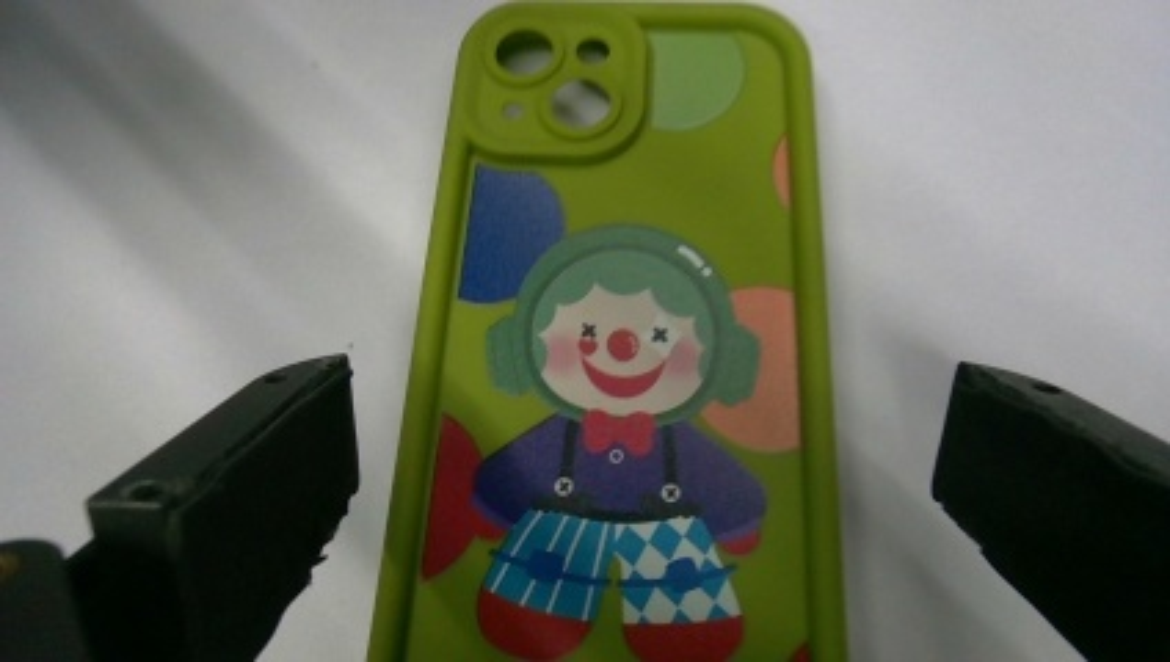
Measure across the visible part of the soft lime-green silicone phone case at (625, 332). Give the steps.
Actual size ≈ 7.4 cm
Edge pixels: (418, 332), (826, 332)
Apparent size = 826 − 418 = 408 px
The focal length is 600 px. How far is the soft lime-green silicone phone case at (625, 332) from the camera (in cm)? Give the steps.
Depth = focal length × actual size / apparent size = 600 × 7.4 / 408 = 10.9 cm
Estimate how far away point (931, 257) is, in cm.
12.2
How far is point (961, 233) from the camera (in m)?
0.124
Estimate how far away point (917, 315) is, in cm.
11.9
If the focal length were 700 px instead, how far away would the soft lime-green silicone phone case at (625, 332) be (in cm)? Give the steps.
Depth = focal length × actual size / apparent size = 700 × 7.4 / 408 = 12.7 cm
